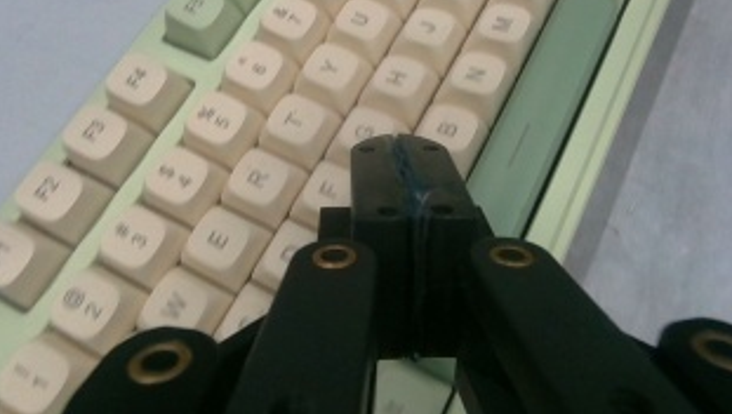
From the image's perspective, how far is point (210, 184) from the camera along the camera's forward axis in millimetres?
133

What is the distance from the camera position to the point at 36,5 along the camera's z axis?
21.9 centimetres

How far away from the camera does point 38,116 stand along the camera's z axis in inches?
7.61

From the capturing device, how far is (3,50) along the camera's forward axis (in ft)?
0.690

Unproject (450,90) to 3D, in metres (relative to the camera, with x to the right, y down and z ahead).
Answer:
(0.023, -0.031, 0.138)

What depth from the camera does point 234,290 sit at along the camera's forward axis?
12.5cm

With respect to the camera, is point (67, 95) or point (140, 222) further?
point (67, 95)

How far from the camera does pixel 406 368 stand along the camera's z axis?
0.364 ft

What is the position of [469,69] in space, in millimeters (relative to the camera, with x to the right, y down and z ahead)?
(28, -37, 139)

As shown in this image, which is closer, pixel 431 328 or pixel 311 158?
pixel 431 328

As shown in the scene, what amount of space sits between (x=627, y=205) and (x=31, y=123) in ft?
0.686

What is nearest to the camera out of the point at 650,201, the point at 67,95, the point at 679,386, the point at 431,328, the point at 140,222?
the point at 679,386

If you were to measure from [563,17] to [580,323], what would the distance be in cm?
11.0

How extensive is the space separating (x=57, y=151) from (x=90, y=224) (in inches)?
0.97

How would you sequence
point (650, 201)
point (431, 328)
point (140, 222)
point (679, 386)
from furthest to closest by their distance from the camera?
1. point (650, 201)
2. point (140, 222)
3. point (431, 328)
4. point (679, 386)

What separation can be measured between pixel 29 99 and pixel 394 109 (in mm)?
151

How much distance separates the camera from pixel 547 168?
13.1 cm

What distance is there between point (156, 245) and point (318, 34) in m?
0.075

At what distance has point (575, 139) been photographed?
135mm

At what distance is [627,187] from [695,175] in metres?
0.020

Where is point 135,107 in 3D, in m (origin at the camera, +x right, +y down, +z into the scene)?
(-0.063, -0.027, 0.140)

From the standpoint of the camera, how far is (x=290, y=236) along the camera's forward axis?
12.6 centimetres

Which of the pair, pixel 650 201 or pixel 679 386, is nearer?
pixel 679 386
